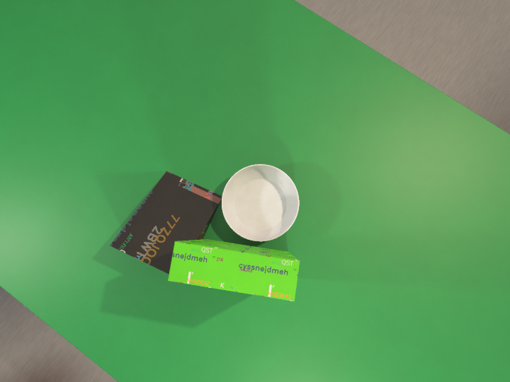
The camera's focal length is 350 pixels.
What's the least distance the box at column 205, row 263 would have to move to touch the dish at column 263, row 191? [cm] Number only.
1.0
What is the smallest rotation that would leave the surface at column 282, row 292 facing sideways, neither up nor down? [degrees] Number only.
90
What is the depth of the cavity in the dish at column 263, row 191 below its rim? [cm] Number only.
3.8
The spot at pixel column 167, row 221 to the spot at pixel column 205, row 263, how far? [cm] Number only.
19.7
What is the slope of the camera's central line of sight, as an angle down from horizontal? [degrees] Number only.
82
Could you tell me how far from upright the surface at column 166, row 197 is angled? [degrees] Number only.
60
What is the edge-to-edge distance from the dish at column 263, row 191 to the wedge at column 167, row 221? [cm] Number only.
1.7
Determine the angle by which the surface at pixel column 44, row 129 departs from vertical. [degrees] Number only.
90
